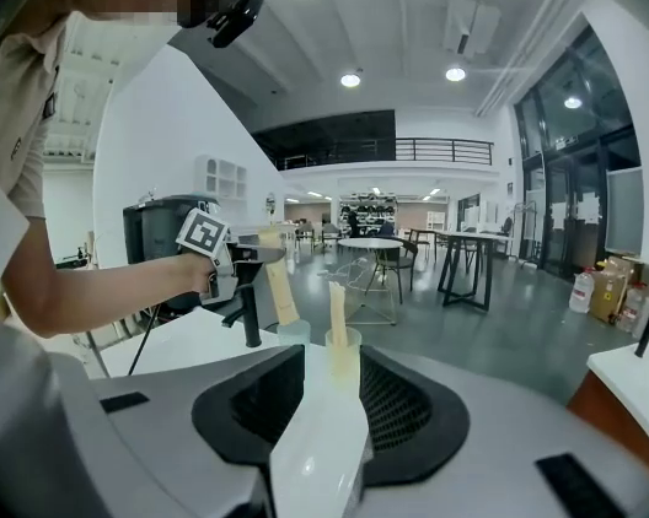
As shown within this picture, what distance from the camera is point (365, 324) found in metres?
1.465

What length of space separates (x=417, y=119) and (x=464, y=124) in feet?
5.272

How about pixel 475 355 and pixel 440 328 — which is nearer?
pixel 475 355

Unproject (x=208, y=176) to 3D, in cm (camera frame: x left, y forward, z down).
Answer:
(188.8, 257.6, -132.6)

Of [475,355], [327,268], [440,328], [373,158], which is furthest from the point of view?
[373,158]

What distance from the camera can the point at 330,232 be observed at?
4.926 m

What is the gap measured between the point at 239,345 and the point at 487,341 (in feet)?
5.327

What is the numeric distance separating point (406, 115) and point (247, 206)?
5.974 meters

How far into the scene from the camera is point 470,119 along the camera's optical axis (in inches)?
164.91

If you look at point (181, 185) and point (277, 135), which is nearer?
point (181, 185)

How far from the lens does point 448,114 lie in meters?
4.446

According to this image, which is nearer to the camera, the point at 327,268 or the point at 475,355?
the point at 475,355

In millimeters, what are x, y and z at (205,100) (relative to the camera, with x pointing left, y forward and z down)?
(2099, 2291, -2739)

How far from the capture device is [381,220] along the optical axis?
6.051 meters

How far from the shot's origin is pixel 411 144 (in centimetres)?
513.2

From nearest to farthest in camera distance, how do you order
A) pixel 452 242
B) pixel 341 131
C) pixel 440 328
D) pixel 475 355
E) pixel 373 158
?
pixel 475 355 < pixel 440 328 < pixel 452 242 < pixel 373 158 < pixel 341 131

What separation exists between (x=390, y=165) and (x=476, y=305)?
203.53 inches

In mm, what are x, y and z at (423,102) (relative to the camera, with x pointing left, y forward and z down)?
(-3263, 4549, -5258)

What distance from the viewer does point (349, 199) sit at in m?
6.510

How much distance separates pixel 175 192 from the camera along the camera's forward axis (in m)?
2.181

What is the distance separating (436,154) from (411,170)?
110.2 centimetres

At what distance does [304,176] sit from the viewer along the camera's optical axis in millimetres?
6513

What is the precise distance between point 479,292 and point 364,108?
661.5 centimetres
